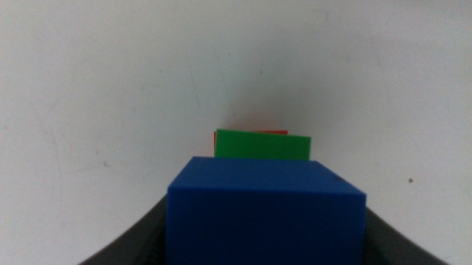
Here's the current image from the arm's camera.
Prompt: Would you say the green cube at (262, 144) is less than 4 inches from the gripper's fingertips? Write 1 for yes and 0 for no.
Response: 1

Prompt: Determine how far the end effector tips are from the blue cube at (265, 214). Say it as you would aloud.
Response: one inch

